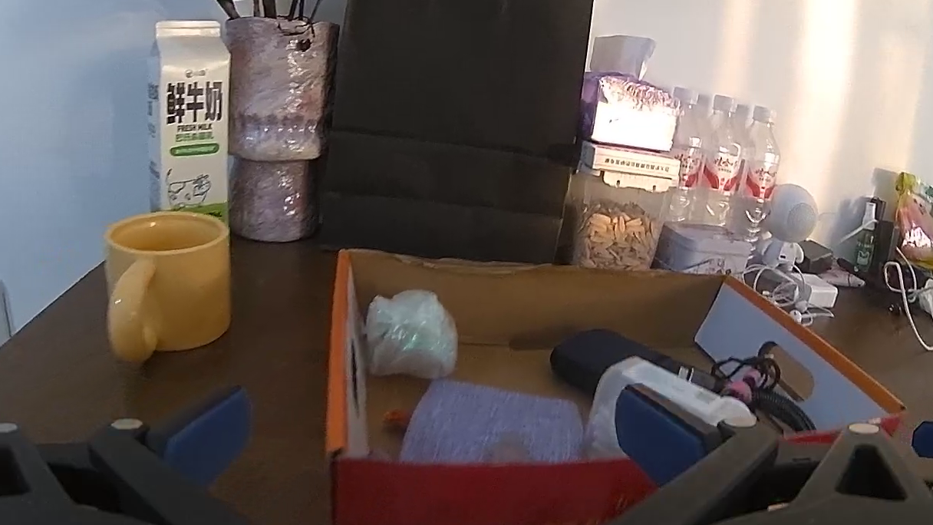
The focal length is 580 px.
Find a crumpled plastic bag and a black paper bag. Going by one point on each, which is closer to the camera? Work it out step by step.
Crumpled plastic bag: at (411, 335), depth ≈ 35.9 cm
Black paper bag: at (458, 104), depth ≈ 57.6 cm
Comparison: 35.9 < 57.6
Closer: crumpled plastic bag
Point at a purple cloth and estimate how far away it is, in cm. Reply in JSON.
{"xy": [488, 424], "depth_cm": 31.9}
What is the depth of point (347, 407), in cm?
24.2
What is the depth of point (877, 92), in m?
0.69
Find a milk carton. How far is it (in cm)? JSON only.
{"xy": [189, 116], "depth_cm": 51.3}
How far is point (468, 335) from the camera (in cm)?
44.1
